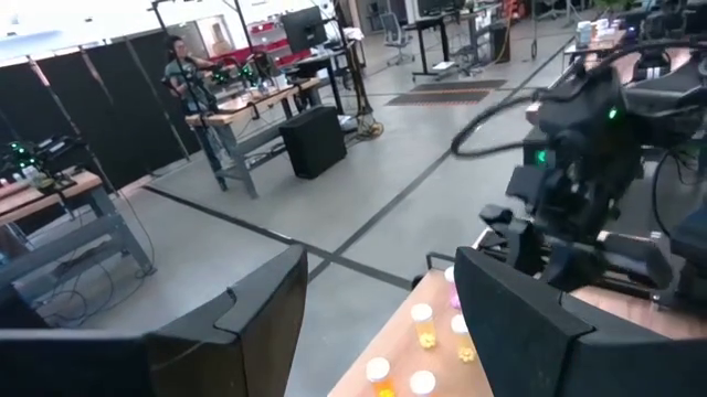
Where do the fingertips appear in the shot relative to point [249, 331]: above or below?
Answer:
above
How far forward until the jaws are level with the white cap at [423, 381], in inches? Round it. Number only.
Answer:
10
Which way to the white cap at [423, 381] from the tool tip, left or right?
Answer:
right
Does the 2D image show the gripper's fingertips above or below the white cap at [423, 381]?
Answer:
above
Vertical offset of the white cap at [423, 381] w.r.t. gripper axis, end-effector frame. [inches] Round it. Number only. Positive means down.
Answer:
12
